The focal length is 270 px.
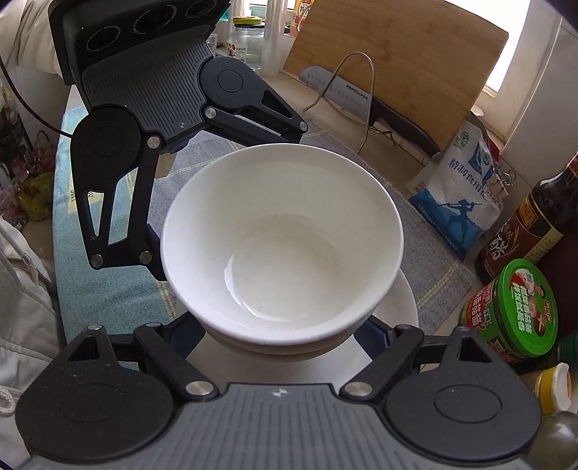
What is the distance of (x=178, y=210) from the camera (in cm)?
11.8

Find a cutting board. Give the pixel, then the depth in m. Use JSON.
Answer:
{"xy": [404, 68], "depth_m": 0.301}

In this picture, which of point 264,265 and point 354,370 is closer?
point 264,265

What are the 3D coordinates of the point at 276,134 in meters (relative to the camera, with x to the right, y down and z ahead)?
(-0.002, -0.076, 0.168)

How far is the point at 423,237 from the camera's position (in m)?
0.300

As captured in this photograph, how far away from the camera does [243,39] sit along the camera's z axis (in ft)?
1.649

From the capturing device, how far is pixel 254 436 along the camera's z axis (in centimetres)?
4.0

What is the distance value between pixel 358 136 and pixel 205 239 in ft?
1.260

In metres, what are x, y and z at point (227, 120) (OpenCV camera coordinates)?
(-0.032, -0.078, 0.149)

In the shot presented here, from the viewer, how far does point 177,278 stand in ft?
0.327

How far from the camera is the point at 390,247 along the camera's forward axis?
10.7 cm

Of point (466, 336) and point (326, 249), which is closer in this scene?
point (466, 336)

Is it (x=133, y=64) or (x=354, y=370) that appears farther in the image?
(x=354, y=370)

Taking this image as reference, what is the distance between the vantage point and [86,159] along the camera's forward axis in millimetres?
107

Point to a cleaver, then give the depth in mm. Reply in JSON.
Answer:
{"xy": [365, 101], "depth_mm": 356}

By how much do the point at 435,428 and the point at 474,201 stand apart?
12.80 inches

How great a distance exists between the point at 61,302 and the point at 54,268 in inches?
2.00

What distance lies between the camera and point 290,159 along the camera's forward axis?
5.54 inches

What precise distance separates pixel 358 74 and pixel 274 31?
0.275 metres

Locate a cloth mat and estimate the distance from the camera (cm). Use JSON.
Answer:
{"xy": [105, 289], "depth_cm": 22.0}
